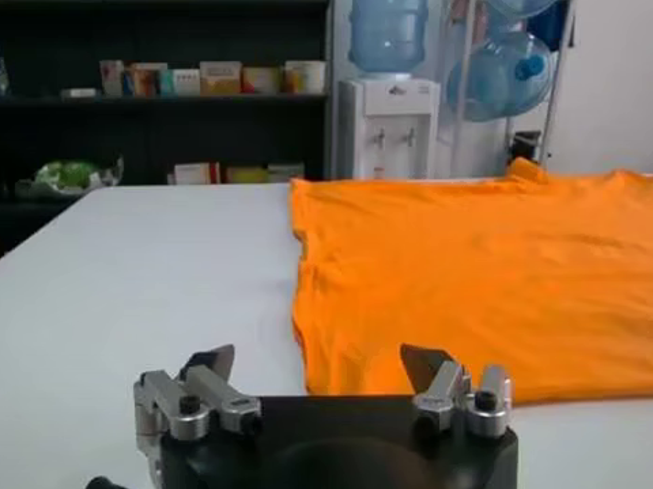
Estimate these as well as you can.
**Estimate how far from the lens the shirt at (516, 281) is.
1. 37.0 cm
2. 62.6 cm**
1.

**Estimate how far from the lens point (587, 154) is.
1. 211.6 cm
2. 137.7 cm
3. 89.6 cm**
1.

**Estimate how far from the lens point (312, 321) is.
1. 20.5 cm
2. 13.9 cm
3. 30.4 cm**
3.

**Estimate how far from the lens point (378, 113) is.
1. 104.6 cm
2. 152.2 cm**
2.

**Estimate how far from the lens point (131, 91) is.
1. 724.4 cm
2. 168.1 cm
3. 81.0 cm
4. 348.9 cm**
2.

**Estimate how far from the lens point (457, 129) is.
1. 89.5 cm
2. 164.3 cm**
2.

